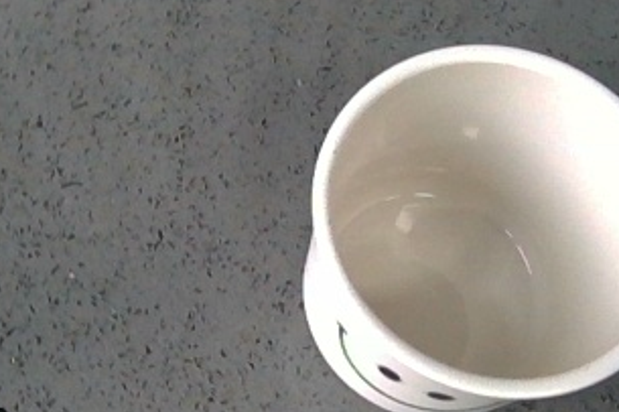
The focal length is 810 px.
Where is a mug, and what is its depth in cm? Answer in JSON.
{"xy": [498, 258], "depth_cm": 27.9}
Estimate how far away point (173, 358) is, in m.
0.267
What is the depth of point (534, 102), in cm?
21.7
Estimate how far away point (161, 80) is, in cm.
29.5
